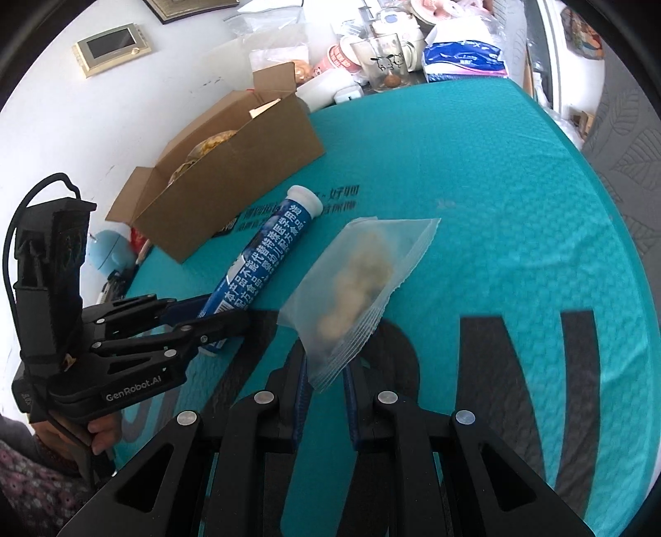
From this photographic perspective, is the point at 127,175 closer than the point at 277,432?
No

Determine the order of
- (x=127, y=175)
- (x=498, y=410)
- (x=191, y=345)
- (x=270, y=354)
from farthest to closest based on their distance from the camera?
(x=127, y=175) > (x=270, y=354) > (x=191, y=345) > (x=498, y=410)

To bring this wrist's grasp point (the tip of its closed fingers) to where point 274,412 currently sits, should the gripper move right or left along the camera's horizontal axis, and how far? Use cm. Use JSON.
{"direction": "left", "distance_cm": 1.8}

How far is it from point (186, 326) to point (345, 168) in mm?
202

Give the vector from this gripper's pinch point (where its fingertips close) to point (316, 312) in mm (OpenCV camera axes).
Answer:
(-6, -21, 2)

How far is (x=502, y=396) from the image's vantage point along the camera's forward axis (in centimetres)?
9.0

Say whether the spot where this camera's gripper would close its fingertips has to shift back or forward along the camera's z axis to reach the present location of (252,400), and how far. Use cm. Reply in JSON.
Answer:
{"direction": "back", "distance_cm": 5.5}

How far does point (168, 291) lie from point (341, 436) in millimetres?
263

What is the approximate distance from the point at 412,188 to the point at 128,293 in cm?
44.5

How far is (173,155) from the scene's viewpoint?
36.7 cm

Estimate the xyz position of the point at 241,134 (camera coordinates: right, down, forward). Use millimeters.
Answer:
(-83, -148, 213)

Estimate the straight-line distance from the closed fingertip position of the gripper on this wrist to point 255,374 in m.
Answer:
0.060

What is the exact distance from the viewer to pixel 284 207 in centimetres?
18.7

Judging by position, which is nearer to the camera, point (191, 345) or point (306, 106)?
point (191, 345)

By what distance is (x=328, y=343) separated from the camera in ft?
0.385

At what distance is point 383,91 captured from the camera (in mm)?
341

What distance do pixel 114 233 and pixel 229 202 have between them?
304 mm

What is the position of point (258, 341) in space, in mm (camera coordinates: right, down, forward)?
(-46, 41, 170)

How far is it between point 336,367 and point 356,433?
45mm

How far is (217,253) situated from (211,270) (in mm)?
22

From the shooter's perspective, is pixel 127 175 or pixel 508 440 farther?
pixel 127 175

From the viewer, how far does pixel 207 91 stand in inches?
23.92

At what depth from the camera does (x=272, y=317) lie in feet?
0.575

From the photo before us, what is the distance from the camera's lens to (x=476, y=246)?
13.6cm

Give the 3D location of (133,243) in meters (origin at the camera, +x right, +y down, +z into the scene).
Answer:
(-0.375, -0.076, 0.390)

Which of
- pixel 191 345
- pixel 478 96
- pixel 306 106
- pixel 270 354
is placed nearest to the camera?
pixel 191 345

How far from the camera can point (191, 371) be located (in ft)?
0.599
